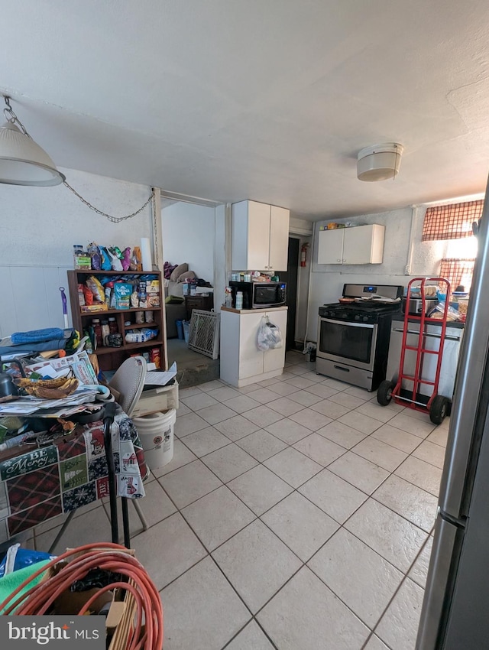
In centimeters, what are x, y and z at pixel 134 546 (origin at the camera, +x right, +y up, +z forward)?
(-55, -111, 137)

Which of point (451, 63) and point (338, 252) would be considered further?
point (338, 252)

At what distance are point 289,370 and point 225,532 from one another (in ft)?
8.58

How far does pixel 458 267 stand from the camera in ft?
9.89

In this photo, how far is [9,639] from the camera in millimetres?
479

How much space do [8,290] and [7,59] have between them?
1.58 m

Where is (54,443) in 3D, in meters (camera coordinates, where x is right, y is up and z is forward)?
(-0.64, -0.40, 0.93)

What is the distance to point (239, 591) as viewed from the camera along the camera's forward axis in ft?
3.88

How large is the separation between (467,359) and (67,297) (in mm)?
2772

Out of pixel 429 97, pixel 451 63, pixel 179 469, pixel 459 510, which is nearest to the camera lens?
pixel 459 510

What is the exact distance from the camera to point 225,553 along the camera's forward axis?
4.41 ft

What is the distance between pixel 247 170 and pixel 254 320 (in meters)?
1.56

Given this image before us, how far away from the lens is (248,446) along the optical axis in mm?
2168

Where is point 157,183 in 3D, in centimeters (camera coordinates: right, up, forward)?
(-86, 139, 270)

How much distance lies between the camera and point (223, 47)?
1.05m

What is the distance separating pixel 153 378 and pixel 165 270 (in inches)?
147

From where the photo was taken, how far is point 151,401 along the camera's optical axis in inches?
79.2

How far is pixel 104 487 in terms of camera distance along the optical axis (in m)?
1.05

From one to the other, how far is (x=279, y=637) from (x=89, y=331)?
2279mm

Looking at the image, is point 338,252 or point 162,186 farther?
point 338,252

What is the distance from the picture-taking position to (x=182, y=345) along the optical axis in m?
4.26

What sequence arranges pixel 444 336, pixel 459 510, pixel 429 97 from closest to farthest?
pixel 459 510 < pixel 429 97 < pixel 444 336
